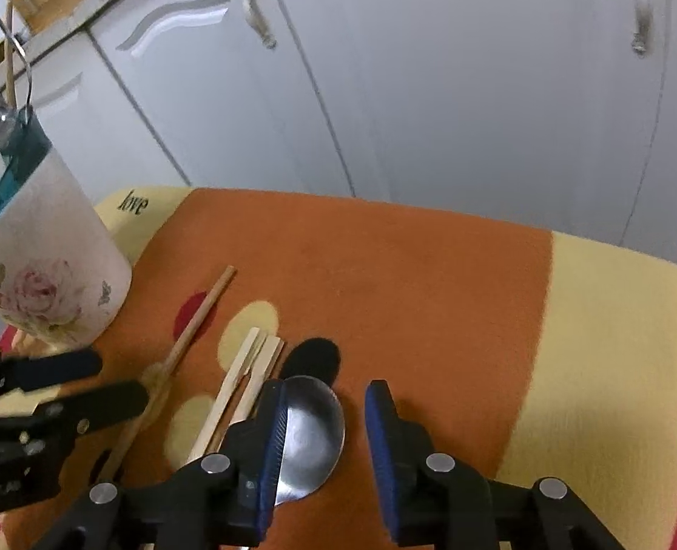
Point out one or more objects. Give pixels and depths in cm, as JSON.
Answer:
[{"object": "holder", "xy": [43, 261], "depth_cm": 16.6}]

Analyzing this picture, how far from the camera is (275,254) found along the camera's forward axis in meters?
0.21

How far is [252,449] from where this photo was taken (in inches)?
3.31

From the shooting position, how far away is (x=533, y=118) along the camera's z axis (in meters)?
0.37

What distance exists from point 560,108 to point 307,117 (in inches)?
14.23

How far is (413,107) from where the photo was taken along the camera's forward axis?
1.457ft

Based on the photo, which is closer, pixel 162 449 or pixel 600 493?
pixel 600 493

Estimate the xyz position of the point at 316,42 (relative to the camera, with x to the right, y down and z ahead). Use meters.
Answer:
(-0.025, -0.303, 0.419)

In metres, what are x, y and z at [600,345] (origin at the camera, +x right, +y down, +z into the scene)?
(0.110, 0.027, 0.127)

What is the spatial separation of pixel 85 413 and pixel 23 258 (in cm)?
10.6

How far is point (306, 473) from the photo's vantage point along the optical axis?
12.7 cm

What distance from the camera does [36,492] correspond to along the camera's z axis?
7.5 cm

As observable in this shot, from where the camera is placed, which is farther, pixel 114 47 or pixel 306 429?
pixel 114 47

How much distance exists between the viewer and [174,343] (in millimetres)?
193

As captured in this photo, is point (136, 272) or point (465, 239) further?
point (136, 272)

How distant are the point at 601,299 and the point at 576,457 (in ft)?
0.23

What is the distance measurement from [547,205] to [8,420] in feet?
1.88

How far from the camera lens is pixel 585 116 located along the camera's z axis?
0.33 meters
